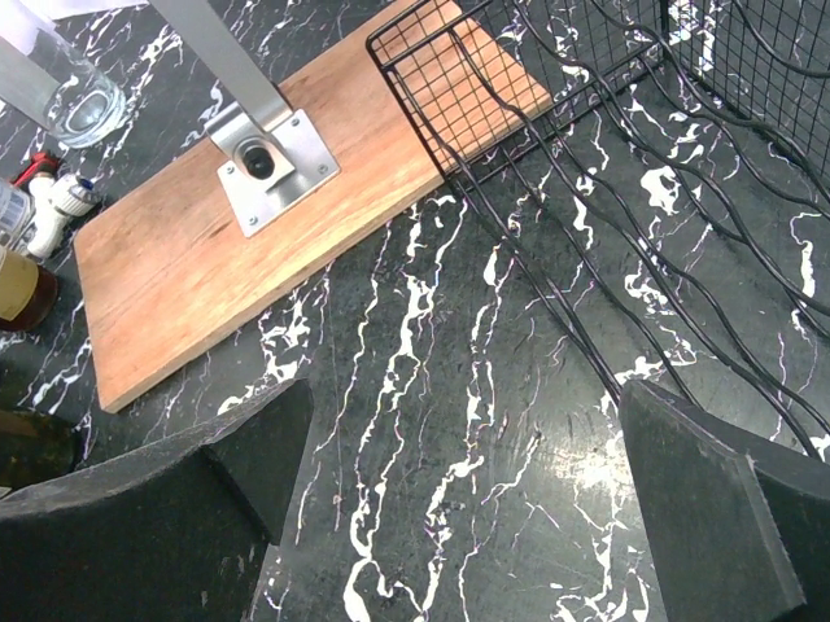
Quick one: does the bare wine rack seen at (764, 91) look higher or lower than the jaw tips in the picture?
higher
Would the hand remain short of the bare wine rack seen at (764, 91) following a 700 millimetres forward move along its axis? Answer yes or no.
no
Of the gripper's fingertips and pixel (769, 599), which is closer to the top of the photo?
the gripper's fingertips
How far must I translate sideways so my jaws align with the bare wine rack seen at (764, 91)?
right: 0.210 metres
